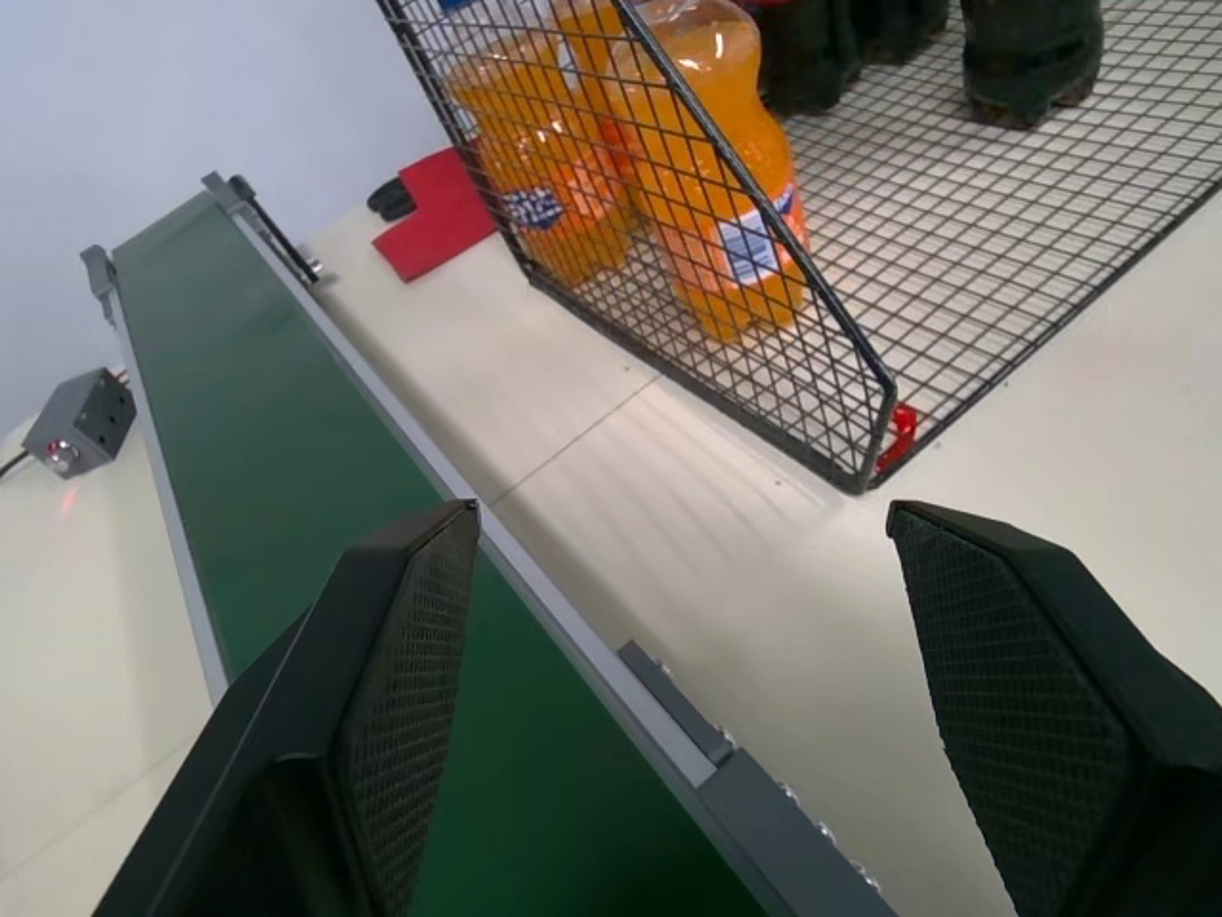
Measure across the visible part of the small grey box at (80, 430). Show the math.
True span ≈ 7.7 cm
Opposite edges: (54, 470), (115, 378)
Span in pixels = √((115 − 54)² + (470 − 378)²) = 110 px
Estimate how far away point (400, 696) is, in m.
0.070
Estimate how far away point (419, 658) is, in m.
0.076
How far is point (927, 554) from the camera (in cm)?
9.7
